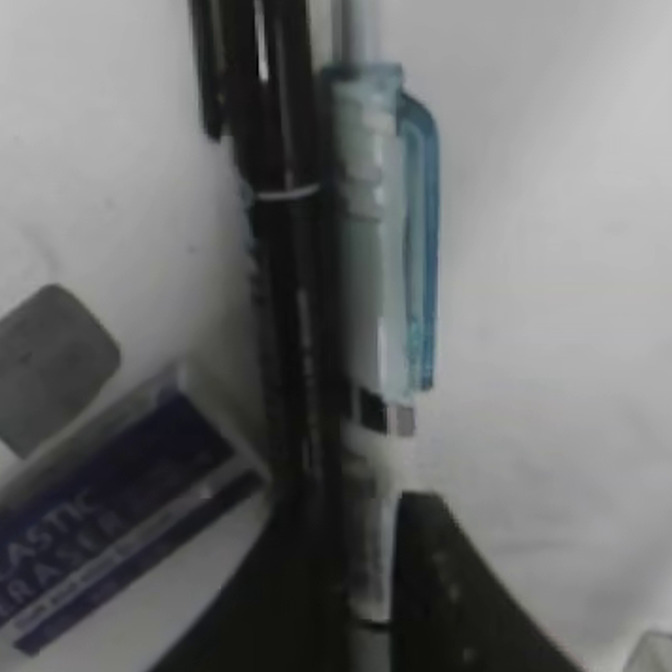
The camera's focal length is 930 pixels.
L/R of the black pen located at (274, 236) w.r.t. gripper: left
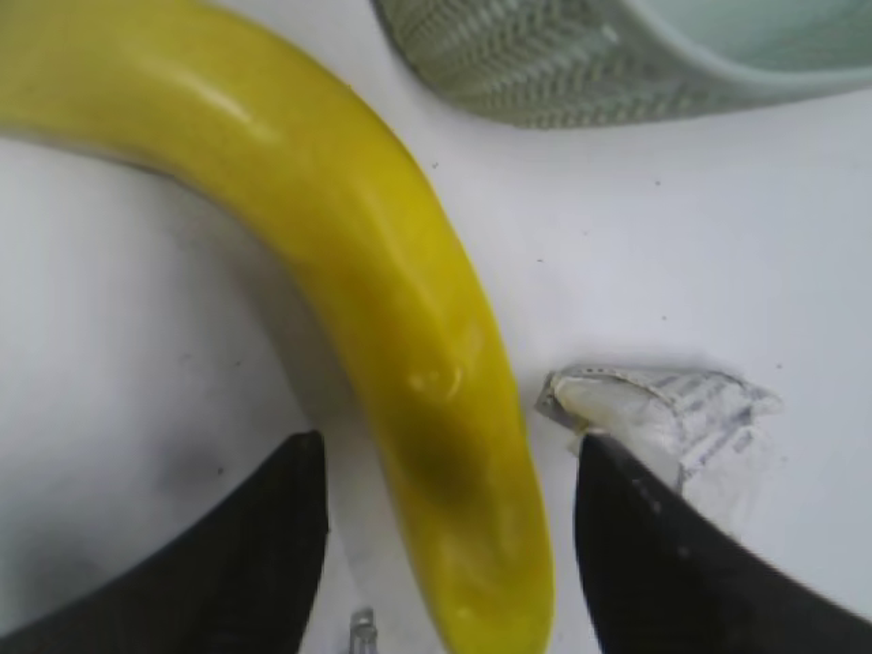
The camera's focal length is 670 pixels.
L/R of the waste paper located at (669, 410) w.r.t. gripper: right
